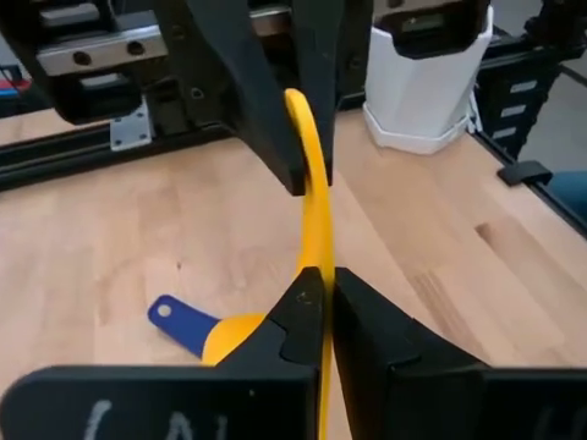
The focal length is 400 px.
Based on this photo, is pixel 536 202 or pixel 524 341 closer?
pixel 524 341

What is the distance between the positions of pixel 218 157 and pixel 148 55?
35.7 cm

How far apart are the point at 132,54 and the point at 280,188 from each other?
0.313m

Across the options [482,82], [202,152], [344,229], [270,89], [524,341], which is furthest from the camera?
[482,82]

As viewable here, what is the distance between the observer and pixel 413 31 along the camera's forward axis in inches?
6.91

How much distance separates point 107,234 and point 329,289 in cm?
38.4

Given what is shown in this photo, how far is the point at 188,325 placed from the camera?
1.088ft

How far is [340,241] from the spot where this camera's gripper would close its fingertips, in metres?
0.291

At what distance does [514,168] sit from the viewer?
1.480 ft

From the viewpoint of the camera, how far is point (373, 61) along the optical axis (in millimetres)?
444

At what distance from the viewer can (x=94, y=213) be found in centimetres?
44.1

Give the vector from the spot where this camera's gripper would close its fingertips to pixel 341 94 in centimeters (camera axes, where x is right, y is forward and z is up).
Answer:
(1.0, 4.7, 7.0)

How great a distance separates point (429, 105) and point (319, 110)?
36.5 centimetres

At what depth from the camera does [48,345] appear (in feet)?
1.095

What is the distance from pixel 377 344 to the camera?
0.066 metres

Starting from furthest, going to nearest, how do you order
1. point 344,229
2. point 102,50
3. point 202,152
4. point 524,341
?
point 202,152, point 344,229, point 524,341, point 102,50

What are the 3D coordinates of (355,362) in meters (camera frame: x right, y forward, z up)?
(0.012, 0.078, -0.028)

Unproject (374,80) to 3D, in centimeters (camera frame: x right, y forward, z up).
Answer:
(9.3, 45.7, 16.1)

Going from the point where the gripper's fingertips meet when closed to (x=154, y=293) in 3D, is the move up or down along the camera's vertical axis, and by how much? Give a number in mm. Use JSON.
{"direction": "down", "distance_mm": 48}

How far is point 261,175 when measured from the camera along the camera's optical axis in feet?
1.552

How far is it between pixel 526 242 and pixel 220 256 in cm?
30.0

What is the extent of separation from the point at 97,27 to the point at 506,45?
2.188ft

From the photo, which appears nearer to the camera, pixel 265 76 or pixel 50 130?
pixel 265 76

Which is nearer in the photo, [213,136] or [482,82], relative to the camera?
[213,136]

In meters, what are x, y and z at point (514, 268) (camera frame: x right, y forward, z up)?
(0.204, 0.367, -0.045)

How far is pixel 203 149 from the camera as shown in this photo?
512mm

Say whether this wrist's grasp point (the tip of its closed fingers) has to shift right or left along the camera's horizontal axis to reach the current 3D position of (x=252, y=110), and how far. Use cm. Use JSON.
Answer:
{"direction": "left", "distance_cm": 2.1}
